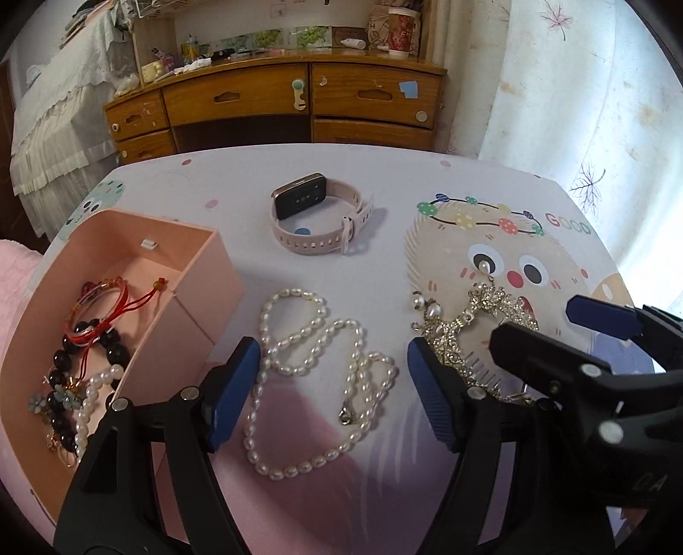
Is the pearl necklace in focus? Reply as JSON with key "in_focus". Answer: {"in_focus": true}
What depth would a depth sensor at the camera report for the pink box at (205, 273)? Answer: From the lens, the pink box at (205, 273) is about 0.107m away.
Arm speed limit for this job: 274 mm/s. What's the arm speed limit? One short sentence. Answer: The arm speed limit is 274 mm/s.
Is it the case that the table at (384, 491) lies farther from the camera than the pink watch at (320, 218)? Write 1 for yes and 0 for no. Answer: 0
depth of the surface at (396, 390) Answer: In camera coordinates, the surface at (396, 390) has a depth of 0.114m.
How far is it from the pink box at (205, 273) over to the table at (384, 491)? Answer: Straight-line distance, the pink box at (205, 273) to the table at (384, 491): 0.126m.
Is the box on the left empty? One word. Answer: No
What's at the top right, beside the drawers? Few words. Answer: A light patterned curtain
